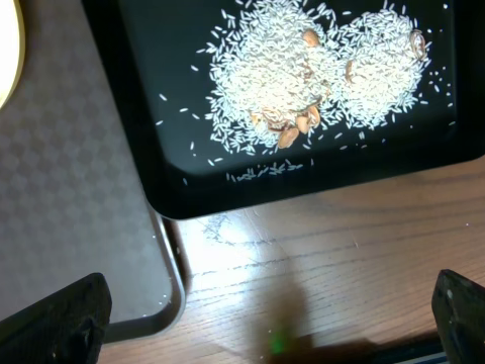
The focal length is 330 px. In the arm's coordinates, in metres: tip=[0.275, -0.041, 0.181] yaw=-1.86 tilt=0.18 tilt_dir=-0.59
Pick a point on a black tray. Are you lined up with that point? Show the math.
Black tray: pixel (150, 31)
Spot straight below the gripper: (253, 165)
Error right in the picture ≈ -0.078 m
Error up in the picture ≈ 0.104 m
Picture right, in the arm's axes = (cos(yaw), sin(yaw)) = (cos(-1.86), sin(-1.86)) = (-0.285, -0.958)
Picture up, in the arm's axes = (-sin(yaw), cos(yaw)) = (0.958, -0.285)
Move = error right * picture right + error up * picture up = -0.078 * (-0.285, -0.958) + 0.104 * (0.958, -0.285) = (0.122, 0.045) m
Goal = tip + move = (0.275, -0.041) + (0.122, 0.045) = (0.397, 0.004) m
Length of the move = sqrt(0.122^2 + 0.045^2) = 0.130 m
Lined up (within 0.02 m)? 0.130 >= 0.02, so no
